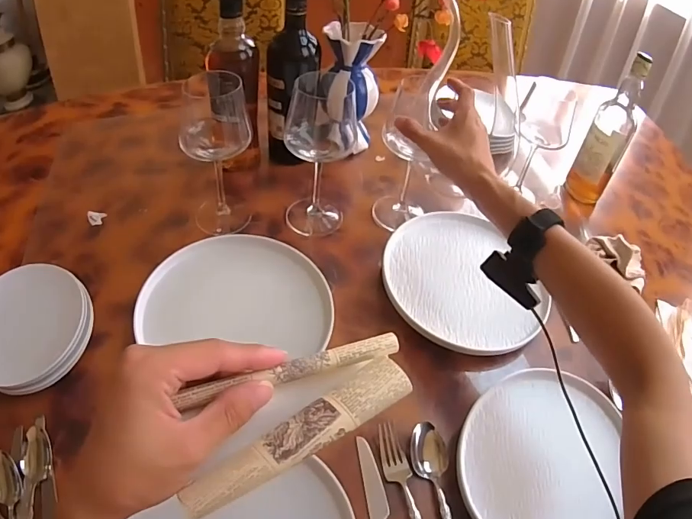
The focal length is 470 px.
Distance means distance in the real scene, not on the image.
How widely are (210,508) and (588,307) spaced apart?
1.083ft

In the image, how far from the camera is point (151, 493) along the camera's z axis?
0.202 metres

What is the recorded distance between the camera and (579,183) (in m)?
0.754

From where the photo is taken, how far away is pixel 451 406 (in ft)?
1.605

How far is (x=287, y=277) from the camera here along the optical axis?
20.93 inches

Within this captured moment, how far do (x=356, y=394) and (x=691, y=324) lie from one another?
65.5cm

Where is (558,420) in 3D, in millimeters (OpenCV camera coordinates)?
(247, 181, 480)

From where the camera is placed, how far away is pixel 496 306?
58.0 centimetres

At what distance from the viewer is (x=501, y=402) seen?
1.589ft

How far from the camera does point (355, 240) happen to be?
2.175 ft

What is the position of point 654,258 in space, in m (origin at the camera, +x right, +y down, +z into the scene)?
(0.542, -0.011, 0.697)

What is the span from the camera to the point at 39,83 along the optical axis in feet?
7.761

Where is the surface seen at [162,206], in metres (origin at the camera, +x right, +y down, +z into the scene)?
(-0.270, -0.081, 0.658)

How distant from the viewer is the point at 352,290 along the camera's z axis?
59.2cm
